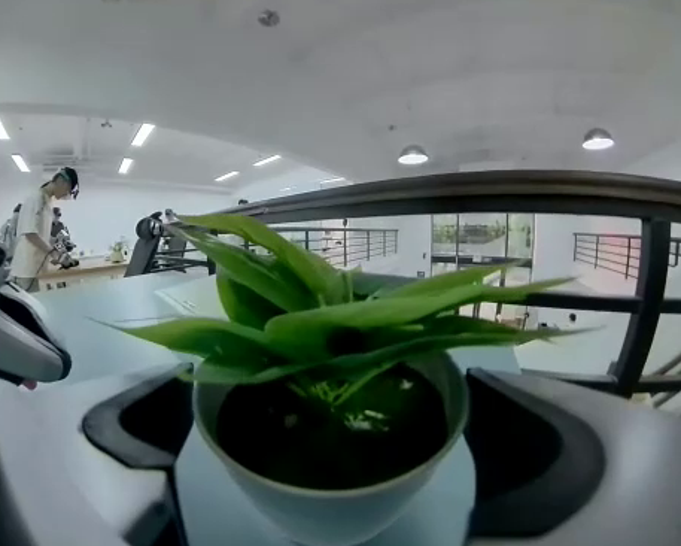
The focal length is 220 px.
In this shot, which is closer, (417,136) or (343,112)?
(343,112)

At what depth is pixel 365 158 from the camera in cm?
514.5

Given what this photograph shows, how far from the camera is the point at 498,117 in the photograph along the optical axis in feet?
11.670

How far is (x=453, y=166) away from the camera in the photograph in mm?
5531

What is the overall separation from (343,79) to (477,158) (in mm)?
4136

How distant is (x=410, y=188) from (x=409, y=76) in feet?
13.303

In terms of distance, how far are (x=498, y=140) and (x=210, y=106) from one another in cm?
600.6

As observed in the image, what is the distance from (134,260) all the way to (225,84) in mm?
2502

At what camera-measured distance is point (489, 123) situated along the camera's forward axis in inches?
150.25

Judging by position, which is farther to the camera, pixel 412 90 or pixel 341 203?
pixel 412 90

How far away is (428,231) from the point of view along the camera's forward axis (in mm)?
7123

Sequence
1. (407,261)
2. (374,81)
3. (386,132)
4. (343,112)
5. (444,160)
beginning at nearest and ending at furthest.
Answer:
1. (374,81)
2. (343,112)
3. (386,132)
4. (444,160)
5. (407,261)

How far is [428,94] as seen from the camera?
3306 mm

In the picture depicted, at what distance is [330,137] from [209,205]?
538.1 centimetres

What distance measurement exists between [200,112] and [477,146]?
6047mm

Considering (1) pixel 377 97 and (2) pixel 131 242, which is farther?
(2) pixel 131 242

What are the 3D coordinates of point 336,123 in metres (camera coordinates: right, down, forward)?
(-0.043, -2.937, 3.898)

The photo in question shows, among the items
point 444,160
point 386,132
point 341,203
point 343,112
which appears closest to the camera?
point 341,203

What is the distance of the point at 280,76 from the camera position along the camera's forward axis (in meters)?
2.606

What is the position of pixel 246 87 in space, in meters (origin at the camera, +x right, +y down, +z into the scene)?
(-1.206, -2.477, 2.289)

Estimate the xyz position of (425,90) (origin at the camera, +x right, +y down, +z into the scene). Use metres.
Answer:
(1.575, -3.196, 3.200)

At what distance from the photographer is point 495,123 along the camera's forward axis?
3.764 m

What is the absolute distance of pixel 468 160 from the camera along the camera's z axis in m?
5.237
